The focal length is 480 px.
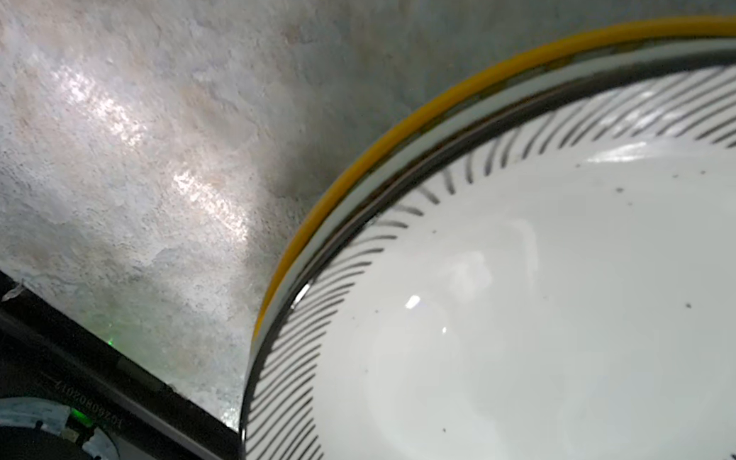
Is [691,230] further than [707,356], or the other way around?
[707,356]

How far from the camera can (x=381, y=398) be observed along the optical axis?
166 mm

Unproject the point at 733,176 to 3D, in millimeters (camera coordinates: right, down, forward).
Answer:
(87, -13, 143)

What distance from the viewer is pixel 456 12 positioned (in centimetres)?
14.6

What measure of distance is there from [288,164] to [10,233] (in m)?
0.101

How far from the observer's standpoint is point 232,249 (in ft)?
0.542

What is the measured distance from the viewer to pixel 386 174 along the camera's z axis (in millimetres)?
102

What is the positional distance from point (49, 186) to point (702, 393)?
230 millimetres

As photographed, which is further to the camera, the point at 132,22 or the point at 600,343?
the point at 600,343

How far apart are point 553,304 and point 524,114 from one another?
7.8cm

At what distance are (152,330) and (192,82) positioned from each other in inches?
3.67

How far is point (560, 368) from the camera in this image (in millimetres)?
177

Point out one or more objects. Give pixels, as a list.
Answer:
- yellow-rimmed plate (361, 168)

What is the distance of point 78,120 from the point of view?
0.134 m

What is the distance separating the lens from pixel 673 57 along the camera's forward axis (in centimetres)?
10.1

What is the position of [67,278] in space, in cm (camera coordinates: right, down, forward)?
(-11.1, 1.7, 15.7)

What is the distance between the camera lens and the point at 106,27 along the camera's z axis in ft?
0.408

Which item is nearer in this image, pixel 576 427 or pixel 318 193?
pixel 318 193
